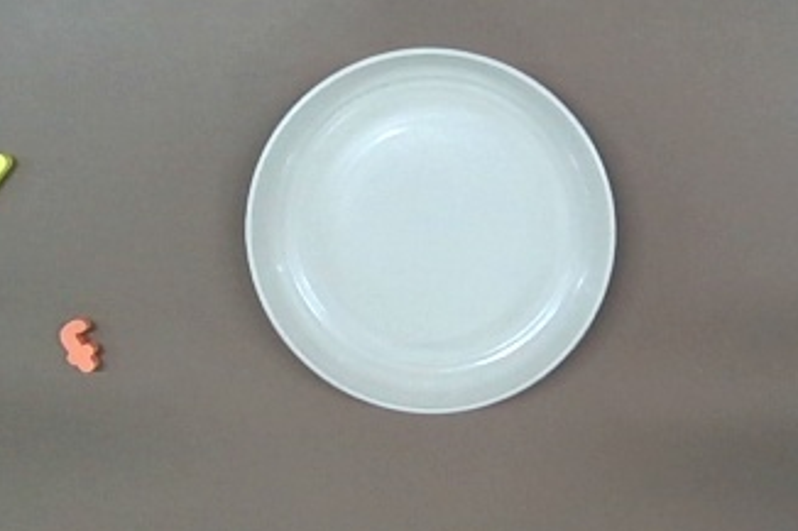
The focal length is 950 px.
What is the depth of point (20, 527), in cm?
56.9
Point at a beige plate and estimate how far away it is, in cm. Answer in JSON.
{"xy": [427, 228], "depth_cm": 52.9}
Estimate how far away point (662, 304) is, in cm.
53.9
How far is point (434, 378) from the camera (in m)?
0.537
